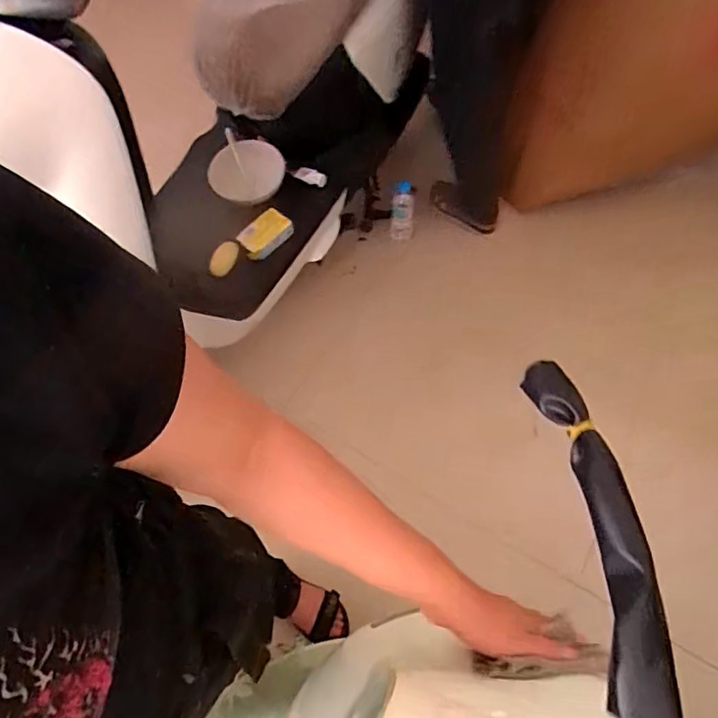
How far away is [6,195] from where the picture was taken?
0.619 feet

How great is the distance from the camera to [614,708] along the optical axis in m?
0.203

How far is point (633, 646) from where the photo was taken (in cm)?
20.5

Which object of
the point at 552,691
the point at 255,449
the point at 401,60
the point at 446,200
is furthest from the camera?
the point at 446,200

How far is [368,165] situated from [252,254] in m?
0.445

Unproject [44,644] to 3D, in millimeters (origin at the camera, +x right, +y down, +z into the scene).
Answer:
(-117, 106, 200)

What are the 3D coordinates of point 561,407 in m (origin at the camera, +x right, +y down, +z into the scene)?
(0.088, 0.021, 0.233)

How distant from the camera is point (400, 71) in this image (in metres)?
1.214

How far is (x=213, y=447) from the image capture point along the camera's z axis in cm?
32.4

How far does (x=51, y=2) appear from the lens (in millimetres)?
638

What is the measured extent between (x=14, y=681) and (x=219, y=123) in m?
1.336

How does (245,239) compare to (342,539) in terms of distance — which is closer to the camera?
(342,539)

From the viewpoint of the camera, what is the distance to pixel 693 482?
5.734 ft

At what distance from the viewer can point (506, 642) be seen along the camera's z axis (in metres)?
0.403

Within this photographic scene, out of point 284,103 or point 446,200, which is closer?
point 284,103

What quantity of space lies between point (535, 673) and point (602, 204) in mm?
1594

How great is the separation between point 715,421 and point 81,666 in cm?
196.7

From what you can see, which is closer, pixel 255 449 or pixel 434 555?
pixel 255 449

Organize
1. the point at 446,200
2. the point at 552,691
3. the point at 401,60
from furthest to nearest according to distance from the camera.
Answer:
the point at 446,200
the point at 401,60
the point at 552,691

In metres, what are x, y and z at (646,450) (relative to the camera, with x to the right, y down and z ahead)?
(0.973, 0.310, 1.821)

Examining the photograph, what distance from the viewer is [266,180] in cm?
133.1

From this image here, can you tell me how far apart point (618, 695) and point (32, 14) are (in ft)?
2.807

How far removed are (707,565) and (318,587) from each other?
1.290 meters
